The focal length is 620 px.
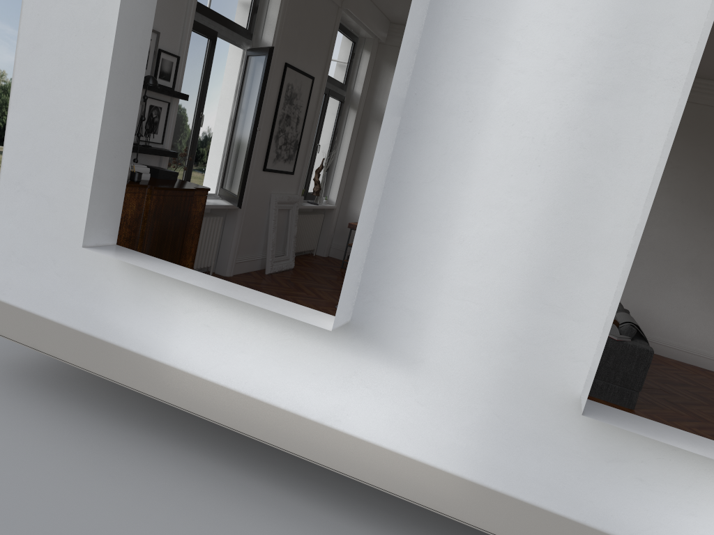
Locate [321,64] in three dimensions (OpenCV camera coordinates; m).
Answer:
(-0.49, -2.93, 8.37)

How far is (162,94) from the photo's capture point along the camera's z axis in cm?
546

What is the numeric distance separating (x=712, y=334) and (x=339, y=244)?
5977mm

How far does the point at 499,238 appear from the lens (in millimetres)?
3188

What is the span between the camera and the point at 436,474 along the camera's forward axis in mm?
3439

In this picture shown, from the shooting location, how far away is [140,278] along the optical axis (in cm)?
392

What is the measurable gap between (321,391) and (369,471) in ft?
1.75

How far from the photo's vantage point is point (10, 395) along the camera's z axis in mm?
4355

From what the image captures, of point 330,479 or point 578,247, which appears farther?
point 330,479

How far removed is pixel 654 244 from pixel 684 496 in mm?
6966

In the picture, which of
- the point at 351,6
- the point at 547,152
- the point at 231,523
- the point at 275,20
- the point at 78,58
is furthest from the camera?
the point at 351,6

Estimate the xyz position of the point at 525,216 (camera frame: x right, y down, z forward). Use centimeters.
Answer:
(85, -33, 314)

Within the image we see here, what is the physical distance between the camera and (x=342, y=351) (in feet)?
11.6

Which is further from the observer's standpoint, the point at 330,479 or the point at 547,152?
the point at 330,479

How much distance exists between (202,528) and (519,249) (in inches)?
90.7

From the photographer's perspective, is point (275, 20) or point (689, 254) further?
point (689, 254)

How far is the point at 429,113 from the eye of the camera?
3229 millimetres

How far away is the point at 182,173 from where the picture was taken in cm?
661

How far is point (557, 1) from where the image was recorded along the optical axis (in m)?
2.98

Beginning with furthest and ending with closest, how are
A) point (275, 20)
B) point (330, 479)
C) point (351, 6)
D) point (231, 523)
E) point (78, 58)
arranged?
point (351, 6), point (275, 20), point (330, 479), point (78, 58), point (231, 523)

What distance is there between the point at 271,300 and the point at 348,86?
293 inches

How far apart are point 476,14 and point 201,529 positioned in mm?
3109

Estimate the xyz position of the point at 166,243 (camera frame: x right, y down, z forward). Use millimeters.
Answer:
(-1544, -304, 5004)
